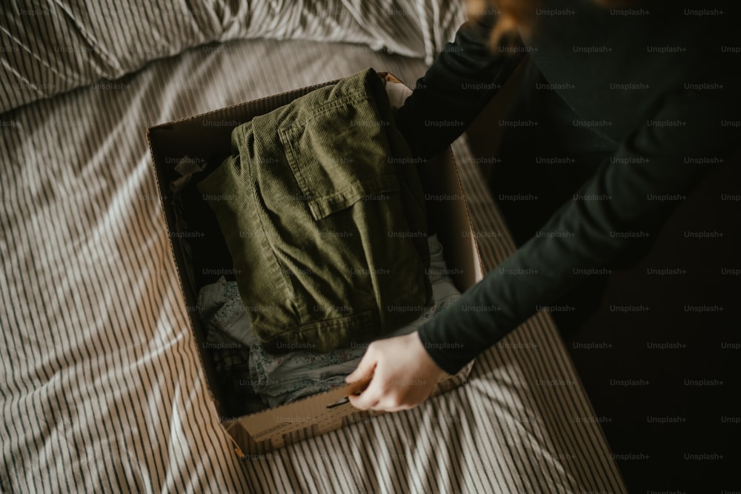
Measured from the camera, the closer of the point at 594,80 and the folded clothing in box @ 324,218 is the point at 594,80.
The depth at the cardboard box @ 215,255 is 69.2 cm.
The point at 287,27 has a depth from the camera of 84.8 cm.
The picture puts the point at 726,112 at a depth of 45.1 cm.
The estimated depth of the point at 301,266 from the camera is 60.4 cm.
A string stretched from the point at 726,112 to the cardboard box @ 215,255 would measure 54.8 cm.
